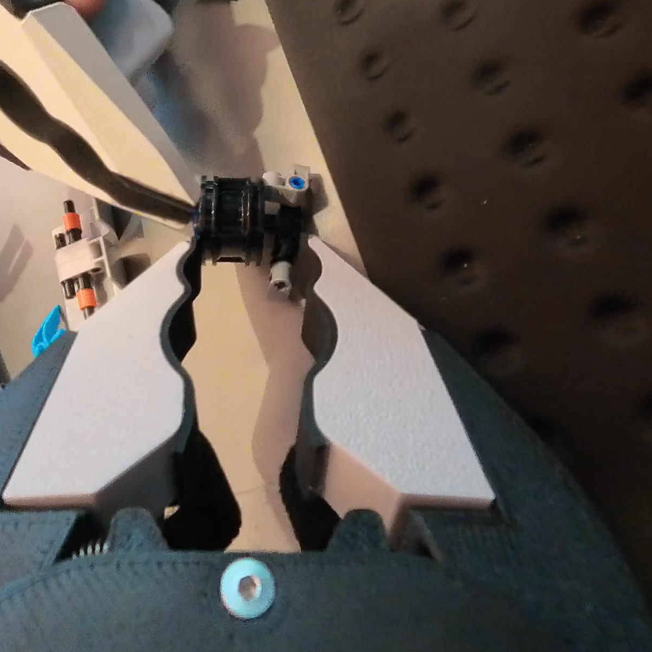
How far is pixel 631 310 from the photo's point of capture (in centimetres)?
10.7

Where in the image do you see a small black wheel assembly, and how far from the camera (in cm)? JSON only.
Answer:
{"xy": [238, 223], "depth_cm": 13.3}

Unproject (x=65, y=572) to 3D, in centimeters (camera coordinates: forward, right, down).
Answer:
(4.8, -3.1, 2.9)

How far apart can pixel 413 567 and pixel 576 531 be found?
0.025m

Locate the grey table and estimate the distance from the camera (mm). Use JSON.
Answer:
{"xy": [14, 199], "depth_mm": 221}

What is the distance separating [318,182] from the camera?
0.155m

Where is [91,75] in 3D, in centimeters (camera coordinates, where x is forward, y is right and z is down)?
(10.5, -6.5, -6.9)

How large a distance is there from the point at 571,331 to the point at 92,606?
0.107 meters

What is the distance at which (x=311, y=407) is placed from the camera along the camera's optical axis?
78mm

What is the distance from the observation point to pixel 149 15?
0.429 feet

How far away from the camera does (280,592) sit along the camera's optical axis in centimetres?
5.2

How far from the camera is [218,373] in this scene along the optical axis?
16.9cm

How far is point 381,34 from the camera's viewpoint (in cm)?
12.6

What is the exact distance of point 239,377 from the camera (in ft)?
0.543
